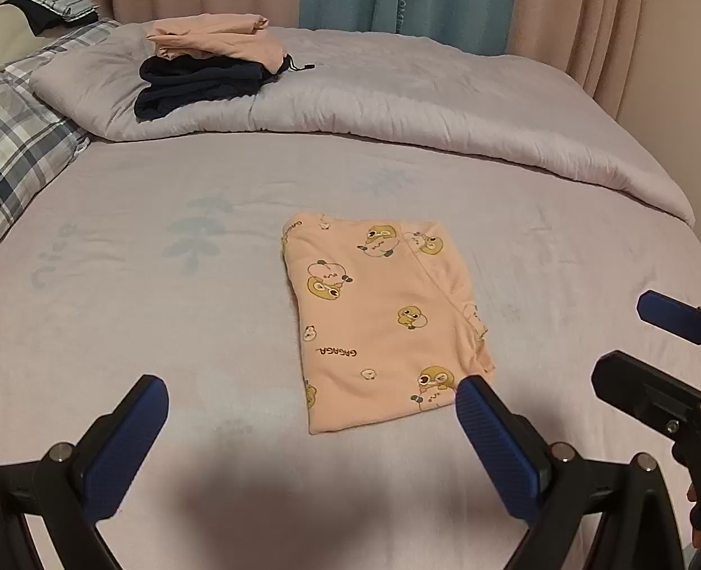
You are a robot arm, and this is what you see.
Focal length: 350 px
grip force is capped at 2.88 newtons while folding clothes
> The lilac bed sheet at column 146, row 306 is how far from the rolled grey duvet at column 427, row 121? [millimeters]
The 3D distance between the rolled grey duvet at column 427, row 121 and the lilac bed sheet at column 146, row 306 comes to 529 mm.
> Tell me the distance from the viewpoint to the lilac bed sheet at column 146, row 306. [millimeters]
The camera's distance to the lilac bed sheet at column 146, row 306 comes out to 322 mm.
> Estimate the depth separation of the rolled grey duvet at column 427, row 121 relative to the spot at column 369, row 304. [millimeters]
The rolled grey duvet at column 427, row 121 is more remote from the camera than the spot at column 369, row 304 by 227 mm.
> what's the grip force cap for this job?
2.88 newtons
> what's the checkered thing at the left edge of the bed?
it looks like a plaid pillow.
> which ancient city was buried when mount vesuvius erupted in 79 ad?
pompeii
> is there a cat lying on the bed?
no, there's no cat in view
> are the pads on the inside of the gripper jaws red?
no, they're dark blue
